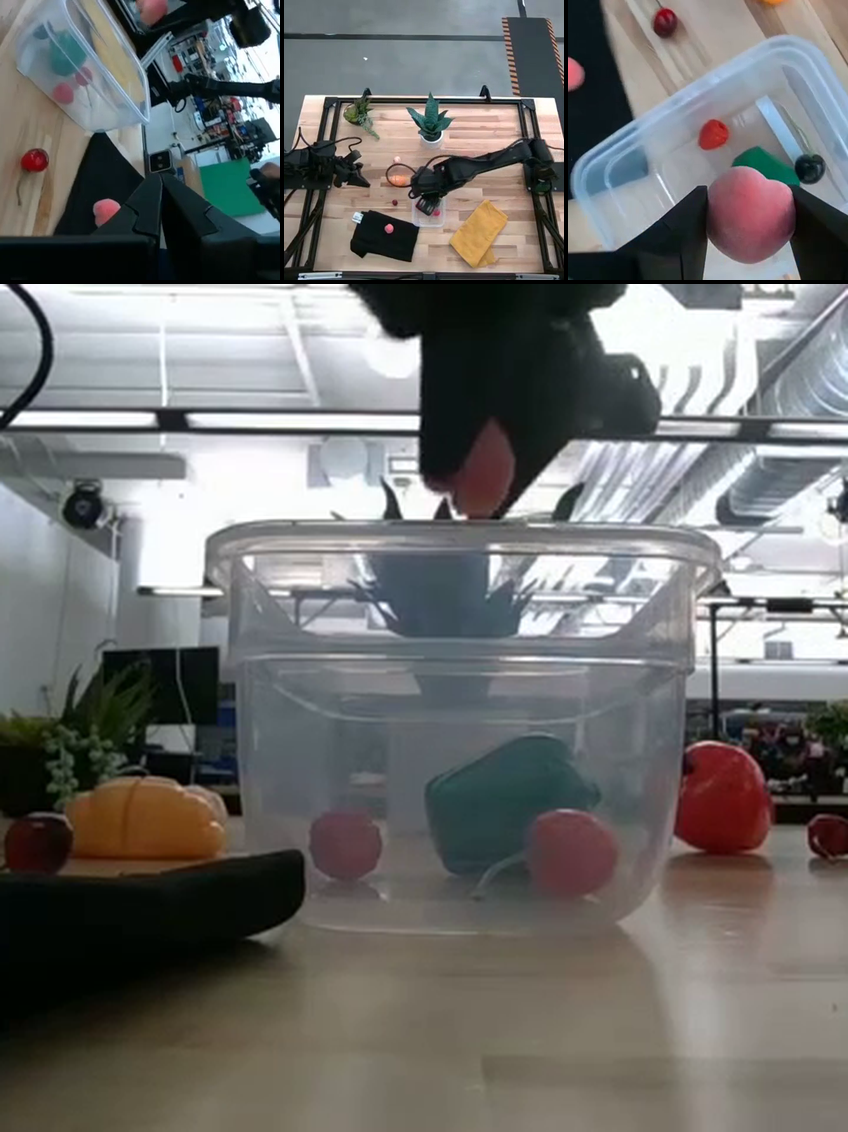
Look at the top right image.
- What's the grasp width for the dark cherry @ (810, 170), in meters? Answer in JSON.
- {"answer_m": 0.02}
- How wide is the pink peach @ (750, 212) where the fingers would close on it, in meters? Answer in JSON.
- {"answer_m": 0.03}
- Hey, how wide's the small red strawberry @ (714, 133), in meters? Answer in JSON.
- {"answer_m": 0.03}
